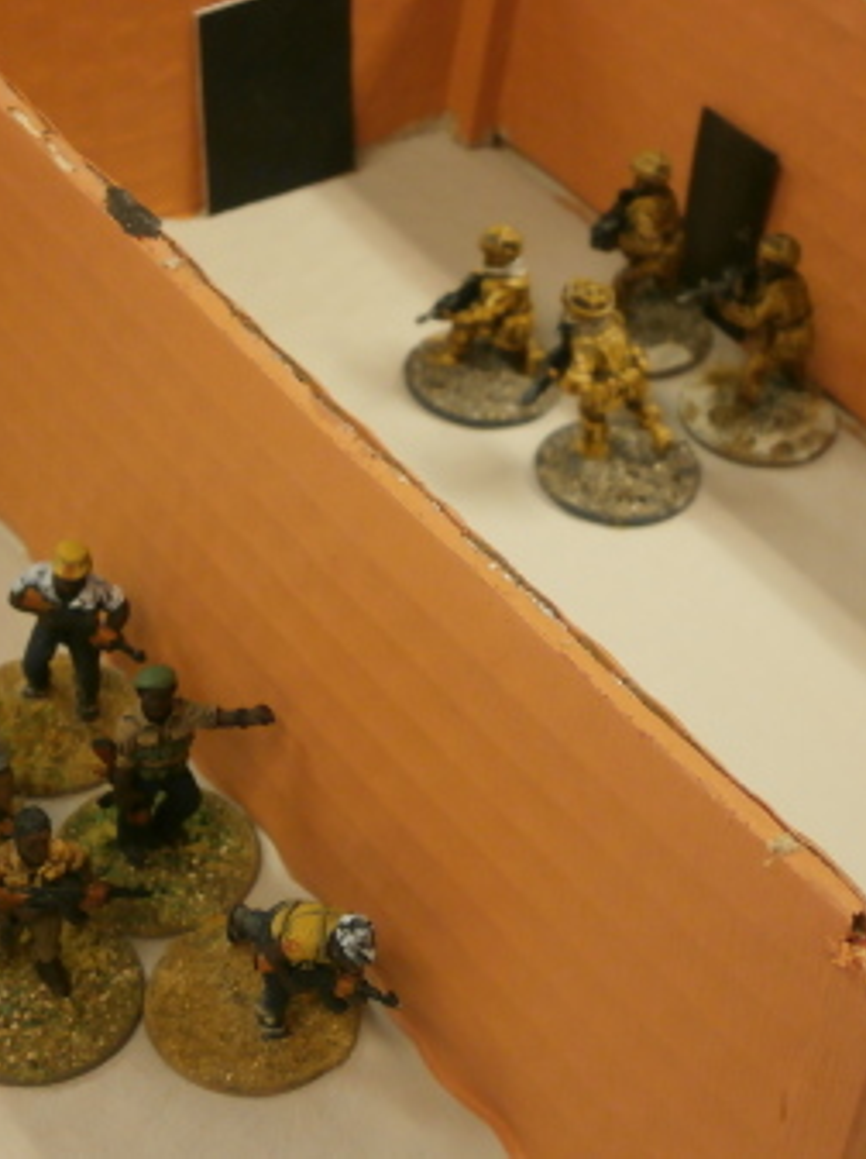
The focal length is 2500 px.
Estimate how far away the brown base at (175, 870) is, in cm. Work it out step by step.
Opposite edges: (61, 837), (259, 837)
Actual span ~ 2.4 cm
Span in pixels = 259 - 61 = 198 px
Distance from the camera = focal length * actual span / span in pixels = 2500 * 2.4 / 198 = 30.3 cm
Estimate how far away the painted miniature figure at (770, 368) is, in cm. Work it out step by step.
Opposite edges: (767, 233), (815, 460)
Actual span ~ 3.5 cm
Span in pixels = sqrt((815 - 767)**2 + (460 - 233)**2) = 232 px
Distance from the camera = focal length * actual span / span in pixels = 2500 * 3.5 / 232 = 37.7 cm
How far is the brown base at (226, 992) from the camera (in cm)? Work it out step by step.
Opposite edges: (154, 965), (332, 1071)
Actual span ~ 2.4 cm
Span in pixels = sqrt((332 - 154)**2 + (1071 - 965)**2) = 207 px
Distance from the camera = focal length * actual span / span in pixels = 2500 * 2.4 / 207 = 29.0 cm
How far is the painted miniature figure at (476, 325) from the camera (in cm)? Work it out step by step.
Opposite edges: (494, 225), (494, 428)
Actual span ~ 3.0 cm
Span in pixels = 428 - 225 = 203 px
Distance from the camera = focal length * actual span / span in pixels = 2500 * 3.0 / 203 = 36.9 cm
